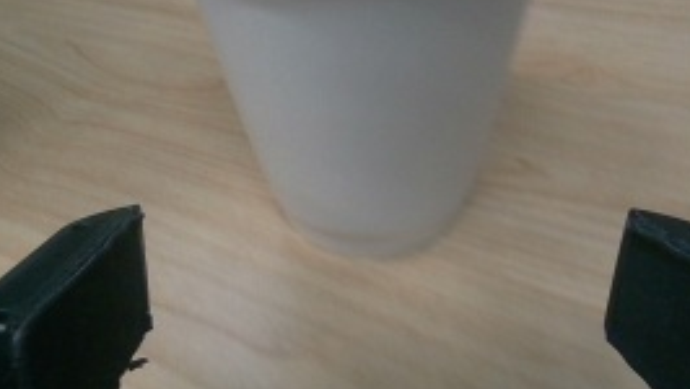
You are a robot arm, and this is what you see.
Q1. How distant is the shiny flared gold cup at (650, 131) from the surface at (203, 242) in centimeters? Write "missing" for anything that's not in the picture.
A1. missing

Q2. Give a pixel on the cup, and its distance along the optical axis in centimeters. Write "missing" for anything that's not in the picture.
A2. (361, 68), 11.7 centimetres

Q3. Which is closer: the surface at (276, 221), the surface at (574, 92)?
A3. The closer one is the surface at (276, 221).

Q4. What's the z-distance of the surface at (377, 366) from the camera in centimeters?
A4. The surface at (377, 366) sits about 14.2 centimetres away.

